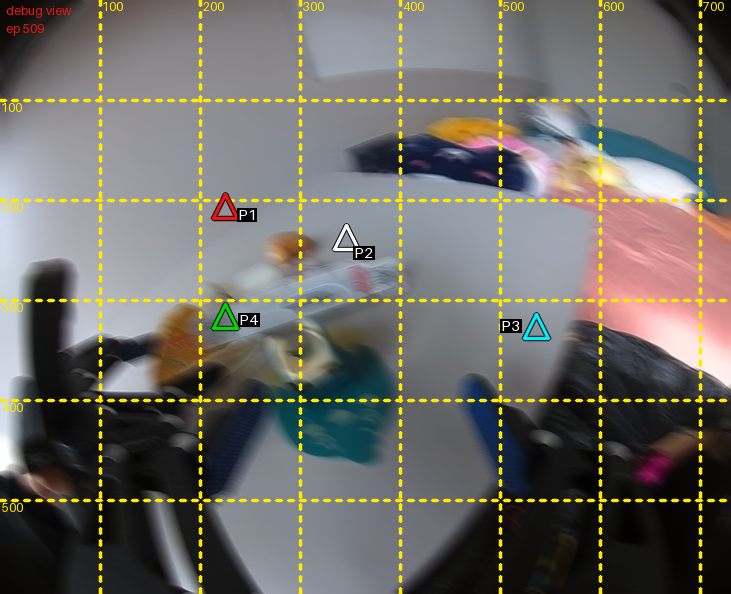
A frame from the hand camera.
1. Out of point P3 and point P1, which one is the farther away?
Point P1
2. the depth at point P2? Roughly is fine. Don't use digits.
Thirty-two centimetres
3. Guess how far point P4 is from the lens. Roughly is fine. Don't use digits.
Eighteen centimetres
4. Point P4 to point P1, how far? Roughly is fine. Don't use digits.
Thirty-three centimetres
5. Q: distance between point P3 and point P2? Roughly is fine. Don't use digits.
Twenty-three centimetres
